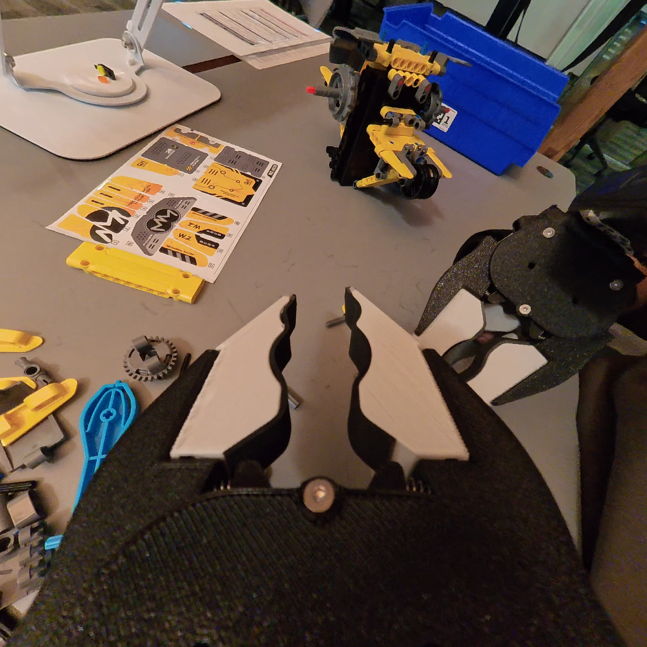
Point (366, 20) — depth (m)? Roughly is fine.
3.16 m.
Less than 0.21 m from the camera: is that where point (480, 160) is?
No.
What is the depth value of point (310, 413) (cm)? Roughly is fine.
19 cm.
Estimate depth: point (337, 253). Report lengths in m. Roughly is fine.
0.27 m.
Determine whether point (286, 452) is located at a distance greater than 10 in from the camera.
No.
